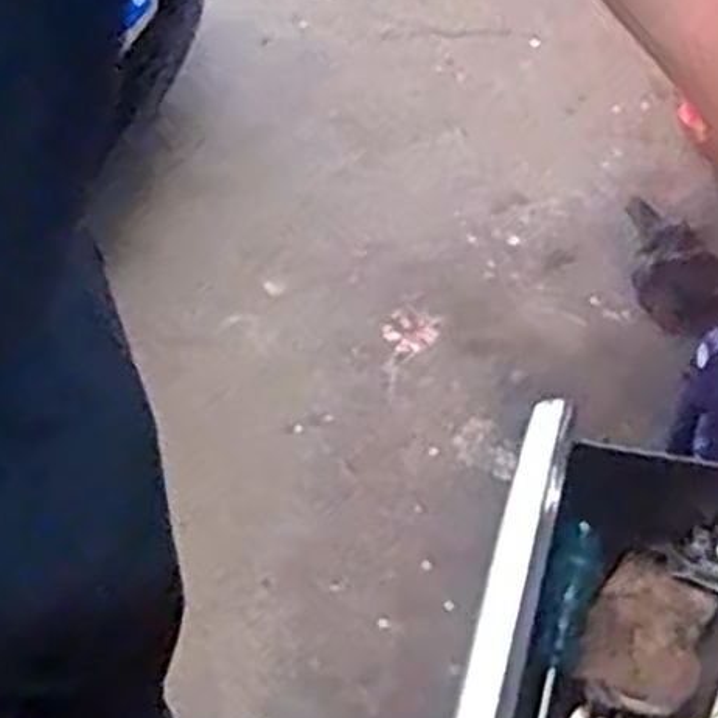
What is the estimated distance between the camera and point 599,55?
257.9 cm

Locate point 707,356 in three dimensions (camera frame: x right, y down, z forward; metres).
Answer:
(0.458, -0.002, 1.486)

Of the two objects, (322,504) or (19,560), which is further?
(322,504)

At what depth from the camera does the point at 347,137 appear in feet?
8.17

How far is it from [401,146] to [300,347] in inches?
25.23

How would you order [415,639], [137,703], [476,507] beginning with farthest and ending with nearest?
1. [476,507]
2. [415,639]
3. [137,703]

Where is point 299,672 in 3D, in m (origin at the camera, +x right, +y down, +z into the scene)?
(-0.080, 0.426, 1.541)

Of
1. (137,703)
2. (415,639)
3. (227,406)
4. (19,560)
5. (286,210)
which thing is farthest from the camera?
(286,210)

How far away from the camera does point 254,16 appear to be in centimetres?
276.4

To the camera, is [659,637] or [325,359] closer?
[659,637]

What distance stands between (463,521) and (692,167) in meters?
0.98

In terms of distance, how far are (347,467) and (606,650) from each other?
1.15m

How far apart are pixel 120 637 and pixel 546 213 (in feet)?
5.15

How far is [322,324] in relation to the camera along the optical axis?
204.5 cm

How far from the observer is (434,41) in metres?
2.68

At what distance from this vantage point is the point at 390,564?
5.415 feet

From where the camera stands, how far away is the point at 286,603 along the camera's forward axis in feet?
5.30

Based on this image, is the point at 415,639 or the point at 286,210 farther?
the point at 286,210

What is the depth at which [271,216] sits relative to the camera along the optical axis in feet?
7.52

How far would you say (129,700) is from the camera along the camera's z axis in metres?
1.29

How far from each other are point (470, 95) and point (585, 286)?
661 mm

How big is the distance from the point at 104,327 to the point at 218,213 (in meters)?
1.57

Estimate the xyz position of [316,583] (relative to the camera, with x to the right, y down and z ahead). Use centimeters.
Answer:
(-6.0, 32.4, 163.6)
